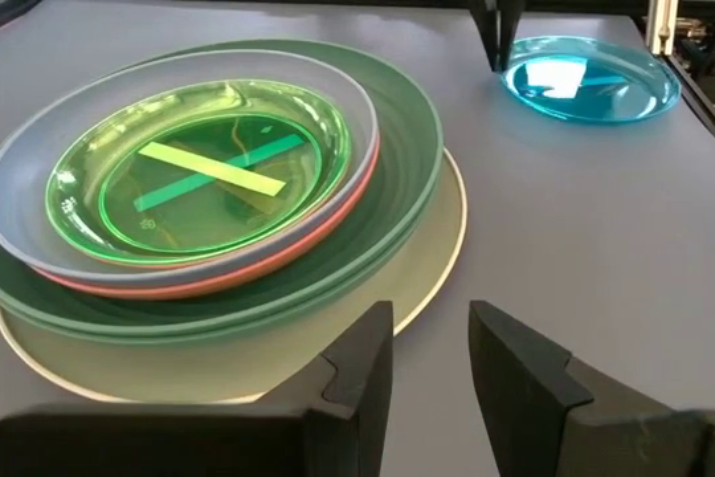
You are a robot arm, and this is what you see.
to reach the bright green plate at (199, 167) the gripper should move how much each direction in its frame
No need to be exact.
Left: 118 millimetres, up: 13 millimetres, forward: 144 millimetres.
